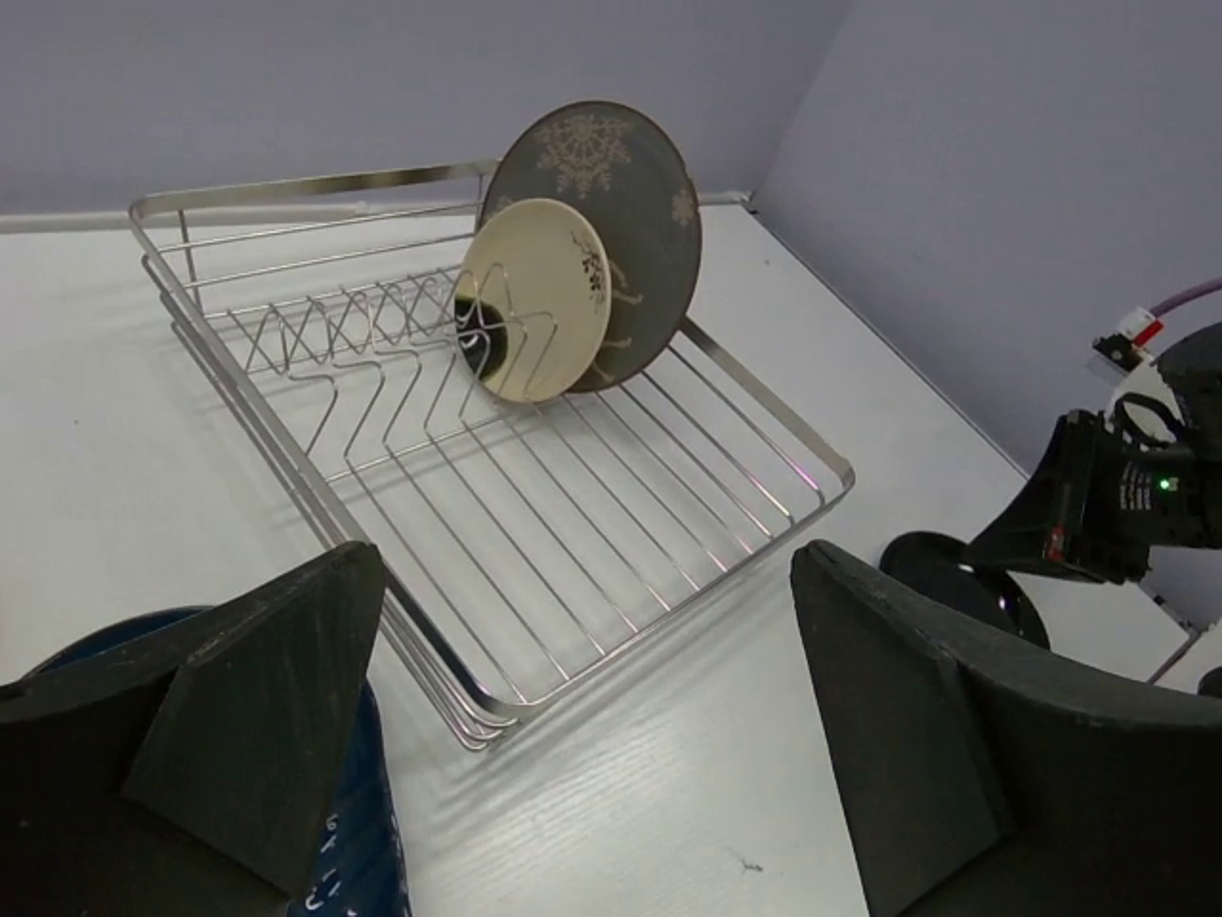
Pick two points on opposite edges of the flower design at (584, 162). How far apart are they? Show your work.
Physical span: about 5.7 cm
Endpoints: (584, 115), (584, 197)
Apparent span = 197 - 115 = 82 px
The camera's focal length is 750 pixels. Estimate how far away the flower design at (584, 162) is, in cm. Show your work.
Depth = focal length * physical span / apparent span = 750 * 5.7 / 82 = 52.1 cm
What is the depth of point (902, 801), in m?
0.10
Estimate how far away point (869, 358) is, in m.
0.84
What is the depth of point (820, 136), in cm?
95.1
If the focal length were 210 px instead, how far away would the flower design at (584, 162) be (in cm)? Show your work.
Depth = focal length * physical span / apparent span = 210 * 5.7 / 82 = 14.6 cm
